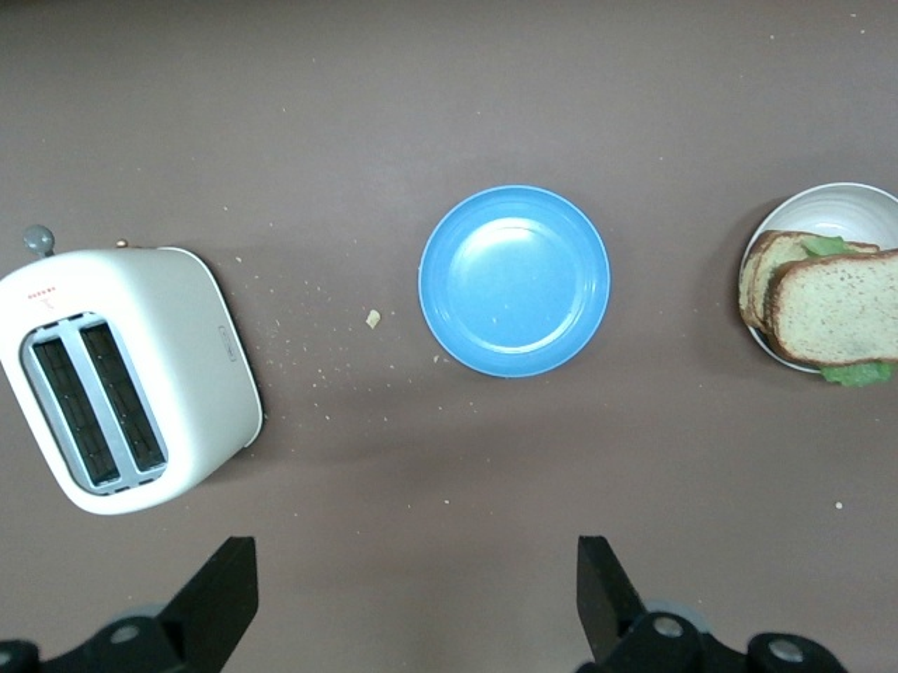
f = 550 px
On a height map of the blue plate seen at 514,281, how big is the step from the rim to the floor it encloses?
1.4 cm.

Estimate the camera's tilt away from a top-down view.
8 deg.

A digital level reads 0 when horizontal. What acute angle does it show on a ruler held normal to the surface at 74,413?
30 deg.

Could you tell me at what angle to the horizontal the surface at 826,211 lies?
15 deg.

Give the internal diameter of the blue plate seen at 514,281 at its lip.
18.4 cm.

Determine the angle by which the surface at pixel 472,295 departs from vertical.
88 deg.

